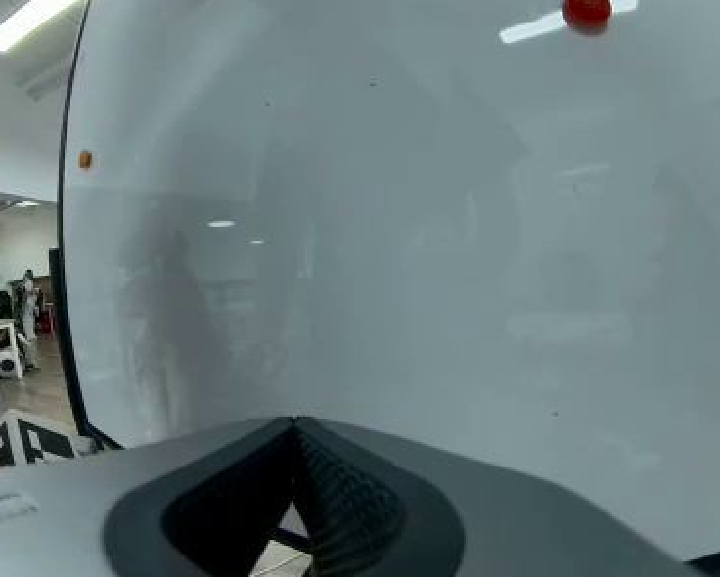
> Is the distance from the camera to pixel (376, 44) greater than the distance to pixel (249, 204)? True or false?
False
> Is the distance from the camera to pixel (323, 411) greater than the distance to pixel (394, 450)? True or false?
True
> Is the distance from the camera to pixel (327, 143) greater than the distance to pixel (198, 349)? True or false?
False
